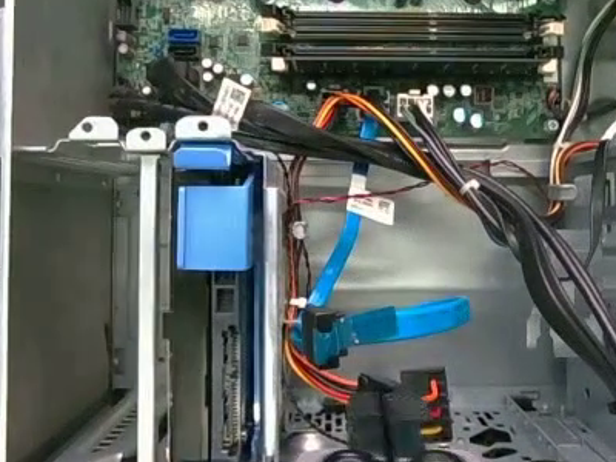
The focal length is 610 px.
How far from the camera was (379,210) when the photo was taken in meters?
0.286

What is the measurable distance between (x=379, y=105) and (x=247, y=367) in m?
0.162

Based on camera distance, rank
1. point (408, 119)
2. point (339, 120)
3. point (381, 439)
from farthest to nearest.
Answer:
point (339, 120), point (408, 119), point (381, 439)

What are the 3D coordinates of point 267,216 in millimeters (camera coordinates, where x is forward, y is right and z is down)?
(202, -13, -5)

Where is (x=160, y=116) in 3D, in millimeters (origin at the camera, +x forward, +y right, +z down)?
(279, -67, -52)

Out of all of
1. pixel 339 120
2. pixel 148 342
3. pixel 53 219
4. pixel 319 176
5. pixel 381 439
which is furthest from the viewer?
pixel 319 176

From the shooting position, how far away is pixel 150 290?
7.73 inches

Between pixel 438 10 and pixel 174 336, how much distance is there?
0.750ft

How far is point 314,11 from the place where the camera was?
0.321 m

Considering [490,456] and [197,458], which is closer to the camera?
[197,458]

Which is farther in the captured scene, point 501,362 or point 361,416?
point 501,362

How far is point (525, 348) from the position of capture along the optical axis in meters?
0.347

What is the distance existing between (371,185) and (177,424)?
14.5 cm

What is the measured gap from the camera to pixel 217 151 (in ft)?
0.610

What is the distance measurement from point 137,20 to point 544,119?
0.228 metres

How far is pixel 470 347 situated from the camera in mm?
348

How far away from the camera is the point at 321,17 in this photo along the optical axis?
1.052ft

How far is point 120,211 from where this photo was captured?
348 mm

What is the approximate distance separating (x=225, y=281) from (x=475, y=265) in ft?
0.632

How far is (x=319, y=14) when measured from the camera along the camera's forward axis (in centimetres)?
31.9

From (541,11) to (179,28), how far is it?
0.642 ft

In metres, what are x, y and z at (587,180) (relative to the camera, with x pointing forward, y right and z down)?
(0.292, 0.137, -0.024)

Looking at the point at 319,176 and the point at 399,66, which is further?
the point at 319,176
